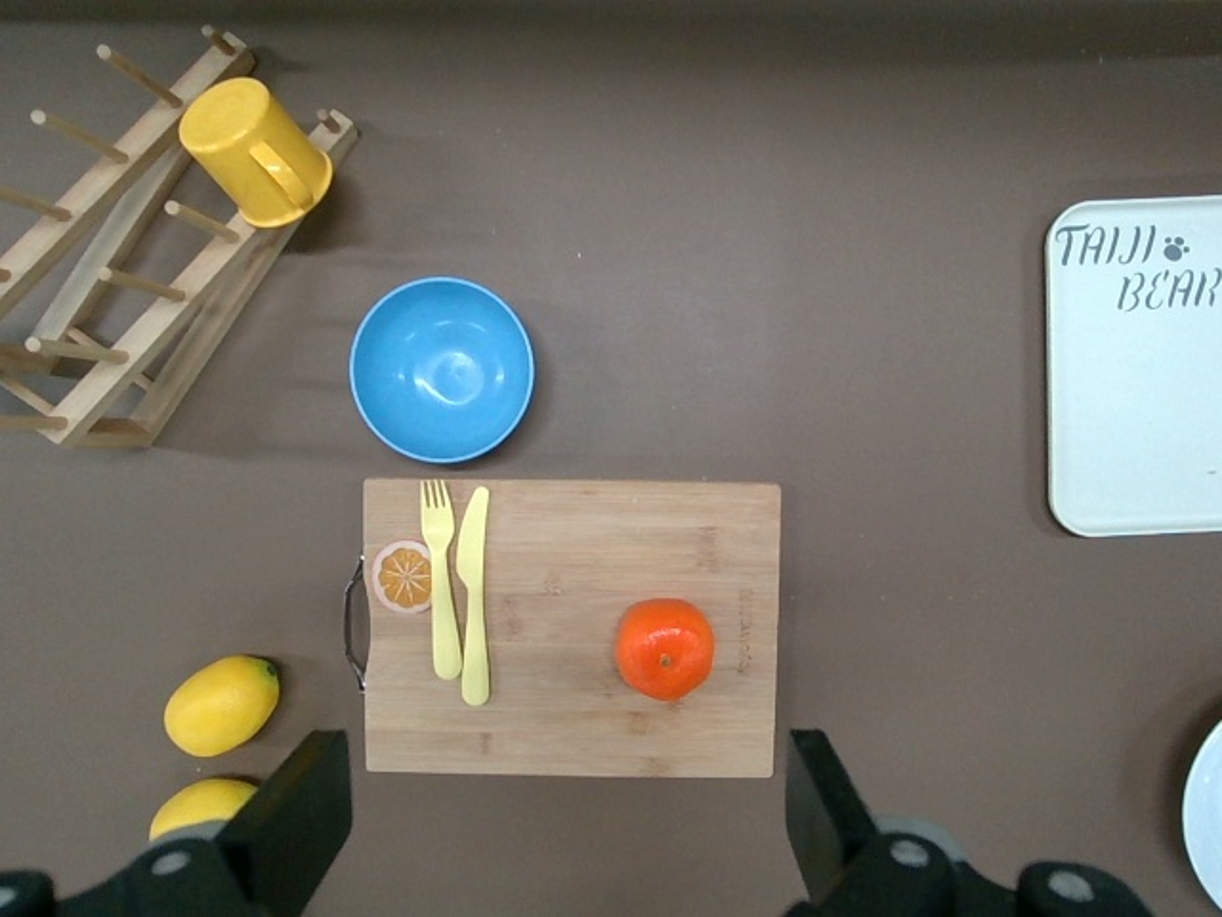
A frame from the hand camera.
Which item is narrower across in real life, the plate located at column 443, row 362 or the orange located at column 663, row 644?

The orange.

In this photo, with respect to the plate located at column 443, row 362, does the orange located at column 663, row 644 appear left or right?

Right.

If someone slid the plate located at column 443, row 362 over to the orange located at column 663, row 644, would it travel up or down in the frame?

Down.

